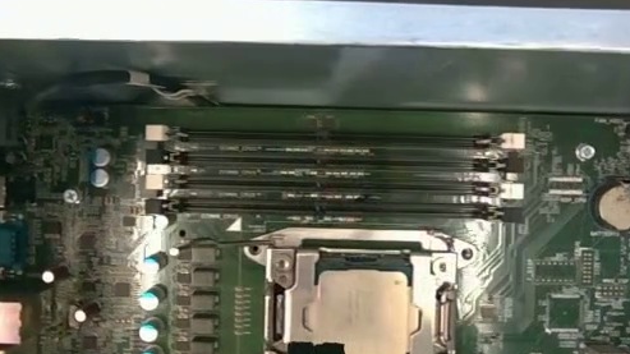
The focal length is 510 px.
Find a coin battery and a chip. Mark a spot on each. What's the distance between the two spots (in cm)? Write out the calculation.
Coin battery: at (615, 205), depth ≈ 21.9 cm
Chip: at (361, 308), depth ≈ 21.7 cm
Offset in the image plane ≈ 12.0 cm
Depth offset = 21.9 - 21.7 = 0.2 cm
Total distance = √(offset in the image plane² + depth offset²) = √(12.0² + 0.2²) = 12.0 cm
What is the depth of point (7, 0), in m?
0.076
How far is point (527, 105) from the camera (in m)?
0.204
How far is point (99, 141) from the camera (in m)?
0.225
